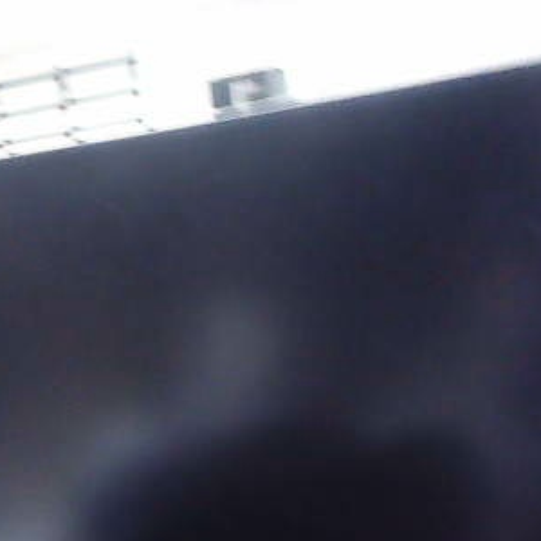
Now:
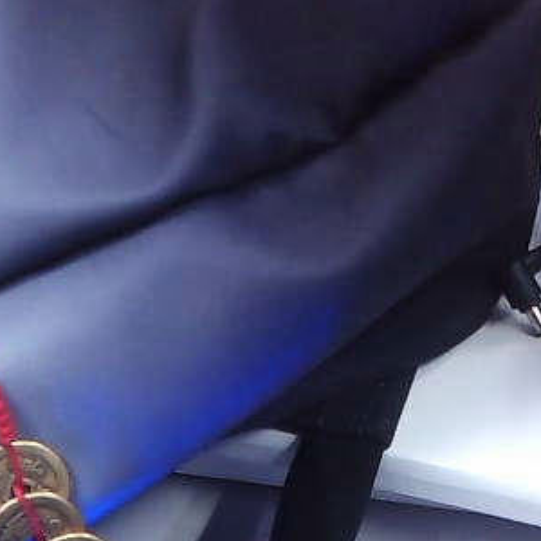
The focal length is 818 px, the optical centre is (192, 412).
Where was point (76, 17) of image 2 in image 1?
out of view
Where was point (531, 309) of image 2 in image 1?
out of view
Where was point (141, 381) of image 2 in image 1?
out of view
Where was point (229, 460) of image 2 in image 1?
out of view
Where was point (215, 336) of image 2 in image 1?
out of view
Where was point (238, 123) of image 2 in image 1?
out of view
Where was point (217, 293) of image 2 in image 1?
out of view
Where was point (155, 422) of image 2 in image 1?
out of view
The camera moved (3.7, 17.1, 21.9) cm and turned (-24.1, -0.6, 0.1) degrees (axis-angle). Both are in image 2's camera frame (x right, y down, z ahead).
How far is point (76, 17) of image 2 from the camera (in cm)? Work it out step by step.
In image 1: out of view, so can't triangulate
Depth ≈ 22.1 cm
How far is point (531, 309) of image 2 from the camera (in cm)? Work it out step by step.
In image 1: out of view, so can't triangulate
Depth ≈ 29.0 cm
